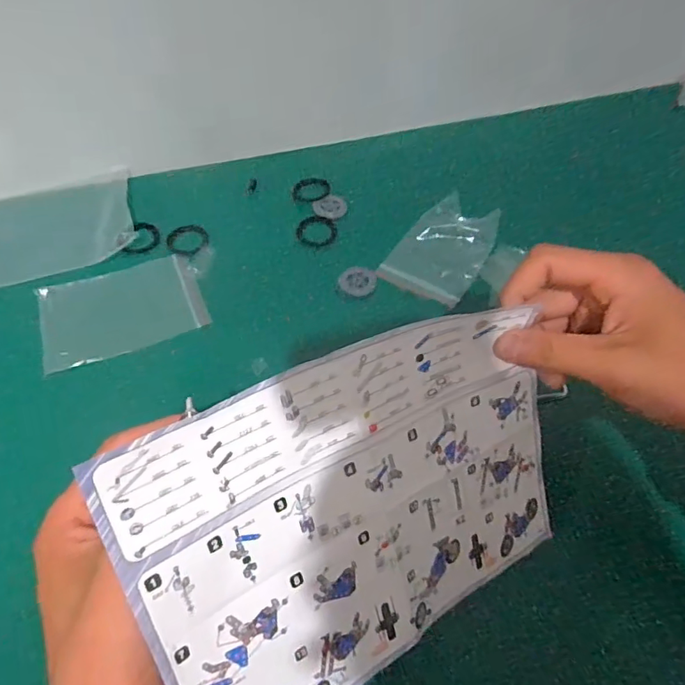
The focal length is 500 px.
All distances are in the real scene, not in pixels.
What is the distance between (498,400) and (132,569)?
200 millimetres

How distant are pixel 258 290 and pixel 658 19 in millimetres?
760

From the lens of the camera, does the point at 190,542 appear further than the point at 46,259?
No

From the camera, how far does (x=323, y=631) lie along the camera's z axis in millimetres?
240

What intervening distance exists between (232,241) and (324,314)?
121 millimetres

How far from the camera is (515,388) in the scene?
28.8 centimetres

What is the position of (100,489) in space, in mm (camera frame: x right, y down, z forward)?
(-87, 53, 181)

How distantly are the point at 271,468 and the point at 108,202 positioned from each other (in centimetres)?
36.3

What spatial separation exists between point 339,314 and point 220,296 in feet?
0.337

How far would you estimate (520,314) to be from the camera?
10.66 inches

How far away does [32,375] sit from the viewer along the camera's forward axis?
382 millimetres

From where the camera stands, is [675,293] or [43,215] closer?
[675,293]

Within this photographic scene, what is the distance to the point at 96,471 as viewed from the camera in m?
0.179

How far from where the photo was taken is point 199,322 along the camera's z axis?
41.4 cm

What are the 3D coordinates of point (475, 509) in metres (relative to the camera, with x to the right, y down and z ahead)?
(0.076, 0.095, 0.287)

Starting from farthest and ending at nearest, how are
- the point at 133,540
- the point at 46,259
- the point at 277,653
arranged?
the point at 46,259
the point at 277,653
the point at 133,540

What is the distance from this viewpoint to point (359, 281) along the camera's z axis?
0.442m

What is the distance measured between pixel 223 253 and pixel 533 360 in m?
0.298

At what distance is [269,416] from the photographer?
0.718 feet

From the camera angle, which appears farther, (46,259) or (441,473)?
(46,259)

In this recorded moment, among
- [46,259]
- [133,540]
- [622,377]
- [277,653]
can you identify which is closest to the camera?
[133,540]

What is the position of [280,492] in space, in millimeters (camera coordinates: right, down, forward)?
(-28, 67, 224)

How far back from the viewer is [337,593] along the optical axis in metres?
0.241
